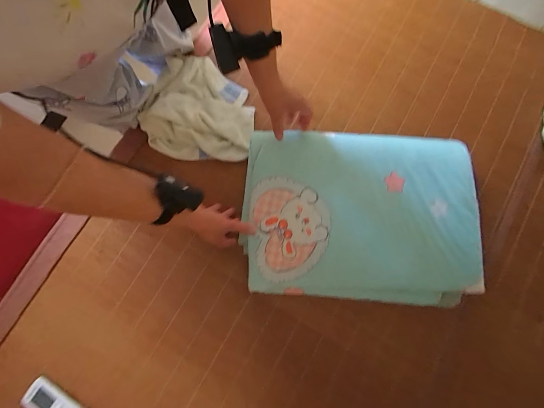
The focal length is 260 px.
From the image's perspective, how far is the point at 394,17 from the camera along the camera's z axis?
2.331ft

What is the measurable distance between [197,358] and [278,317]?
0.188 metres

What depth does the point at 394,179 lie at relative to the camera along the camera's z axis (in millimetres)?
571

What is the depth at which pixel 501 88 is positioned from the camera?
705 millimetres

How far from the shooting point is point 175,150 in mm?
622

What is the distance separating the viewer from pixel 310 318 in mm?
598

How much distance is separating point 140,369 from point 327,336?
1.322ft

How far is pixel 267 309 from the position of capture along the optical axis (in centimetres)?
58.7

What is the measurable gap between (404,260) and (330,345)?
24.7cm

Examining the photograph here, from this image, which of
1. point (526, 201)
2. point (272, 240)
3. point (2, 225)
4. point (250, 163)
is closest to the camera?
point (272, 240)

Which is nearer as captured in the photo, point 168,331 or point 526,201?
point 168,331

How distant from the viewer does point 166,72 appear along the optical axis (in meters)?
0.631

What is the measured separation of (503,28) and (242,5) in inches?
31.83

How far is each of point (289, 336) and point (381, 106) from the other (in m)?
0.600

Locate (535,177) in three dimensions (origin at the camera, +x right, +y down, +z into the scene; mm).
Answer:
(671, -69, 682)

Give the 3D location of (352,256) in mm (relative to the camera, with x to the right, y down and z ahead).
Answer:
(164, 107, 546)

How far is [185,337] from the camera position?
563mm

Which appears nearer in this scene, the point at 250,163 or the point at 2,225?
the point at 250,163

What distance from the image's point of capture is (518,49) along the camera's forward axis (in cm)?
71.8

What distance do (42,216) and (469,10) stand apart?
1.514m

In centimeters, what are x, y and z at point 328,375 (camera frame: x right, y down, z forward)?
(11.8, 36.0, 55.9)

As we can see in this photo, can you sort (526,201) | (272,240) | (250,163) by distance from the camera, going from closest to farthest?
1. (272,240)
2. (250,163)
3. (526,201)

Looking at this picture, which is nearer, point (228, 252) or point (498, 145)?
point (228, 252)
